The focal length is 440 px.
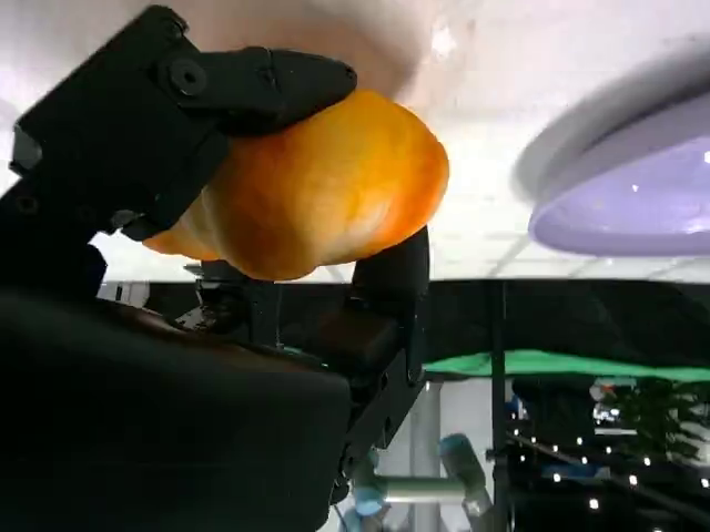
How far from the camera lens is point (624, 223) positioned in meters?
0.263

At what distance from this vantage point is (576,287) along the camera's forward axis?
82.7 cm

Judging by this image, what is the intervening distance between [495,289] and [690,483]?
4342 mm

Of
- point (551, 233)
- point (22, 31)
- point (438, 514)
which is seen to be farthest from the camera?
point (438, 514)

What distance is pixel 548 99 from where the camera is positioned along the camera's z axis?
15.8cm

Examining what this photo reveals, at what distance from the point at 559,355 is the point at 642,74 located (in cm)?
76.6

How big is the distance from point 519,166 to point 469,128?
52mm

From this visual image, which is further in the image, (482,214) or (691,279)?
(691,279)

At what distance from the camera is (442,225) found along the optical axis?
1.032 feet

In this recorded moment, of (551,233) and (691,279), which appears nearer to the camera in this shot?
(551,233)

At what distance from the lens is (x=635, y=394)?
3627 millimetres

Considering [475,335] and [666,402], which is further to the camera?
[666,402]

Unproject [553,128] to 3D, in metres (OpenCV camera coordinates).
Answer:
(0.082, -0.059, 0.179)

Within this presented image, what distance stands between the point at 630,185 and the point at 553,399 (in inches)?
150.09

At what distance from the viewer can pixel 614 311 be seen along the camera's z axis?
0.823 metres

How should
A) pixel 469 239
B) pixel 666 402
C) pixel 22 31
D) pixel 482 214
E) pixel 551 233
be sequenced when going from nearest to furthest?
pixel 22 31 < pixel 551 233 < pixel 482 214 < pixel 469 239 < pixel 666 402

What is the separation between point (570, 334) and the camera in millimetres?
818

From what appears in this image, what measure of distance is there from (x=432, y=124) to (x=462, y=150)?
0.095ft

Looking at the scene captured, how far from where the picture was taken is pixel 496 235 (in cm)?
33.9

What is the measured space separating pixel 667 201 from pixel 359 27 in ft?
0.694

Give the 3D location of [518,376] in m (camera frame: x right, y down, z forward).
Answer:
(0.368, 0.240, 0.981)

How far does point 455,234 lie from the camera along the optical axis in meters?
0.337

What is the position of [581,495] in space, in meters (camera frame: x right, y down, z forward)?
(2.263, 2.267, 4.311)
